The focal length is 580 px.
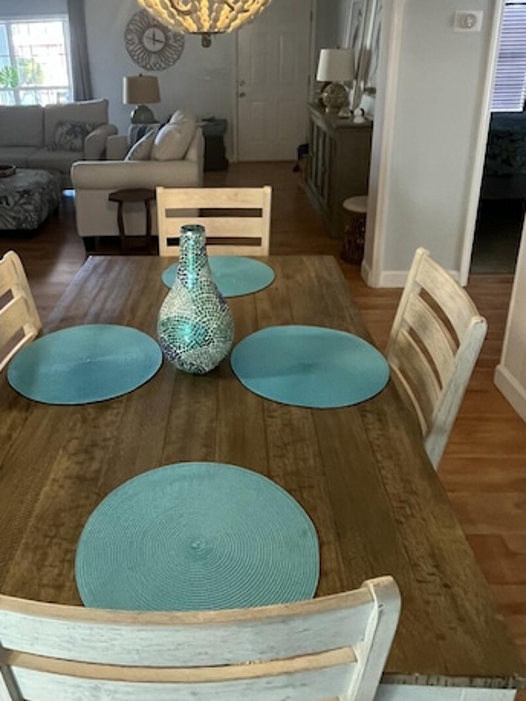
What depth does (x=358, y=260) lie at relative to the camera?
3919 mm

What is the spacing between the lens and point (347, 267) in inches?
153

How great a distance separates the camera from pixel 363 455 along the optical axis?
1120mm

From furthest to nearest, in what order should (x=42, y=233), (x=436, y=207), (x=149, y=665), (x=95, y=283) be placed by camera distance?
(x=42, y=233) > (x=436, y=207) > (x=95, y=283) > (x=149, y=665)

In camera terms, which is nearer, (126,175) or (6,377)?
(6,377)

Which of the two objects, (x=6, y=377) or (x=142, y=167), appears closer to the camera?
(x=6, y=377)

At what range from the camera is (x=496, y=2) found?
2889 millimetres

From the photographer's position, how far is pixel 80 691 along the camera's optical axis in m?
0.67

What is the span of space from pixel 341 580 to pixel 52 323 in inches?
40.4

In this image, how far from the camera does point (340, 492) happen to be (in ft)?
3.39

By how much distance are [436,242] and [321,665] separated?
3.09 m

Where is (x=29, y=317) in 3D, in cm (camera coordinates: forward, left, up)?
(153, 64, 9)

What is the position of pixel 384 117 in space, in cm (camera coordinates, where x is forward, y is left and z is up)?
(313, -66, 129)

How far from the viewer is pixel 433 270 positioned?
1.44 meters

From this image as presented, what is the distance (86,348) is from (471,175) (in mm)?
2643

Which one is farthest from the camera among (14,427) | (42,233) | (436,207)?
(42,233)

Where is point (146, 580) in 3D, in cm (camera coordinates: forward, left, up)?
(86, 17, -31)

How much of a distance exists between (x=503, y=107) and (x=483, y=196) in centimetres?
195

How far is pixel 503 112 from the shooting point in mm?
5619

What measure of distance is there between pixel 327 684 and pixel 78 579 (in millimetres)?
357

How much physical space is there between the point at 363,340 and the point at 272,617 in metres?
0.95

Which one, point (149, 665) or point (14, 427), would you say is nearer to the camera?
point (149, 665)

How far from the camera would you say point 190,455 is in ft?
3.61
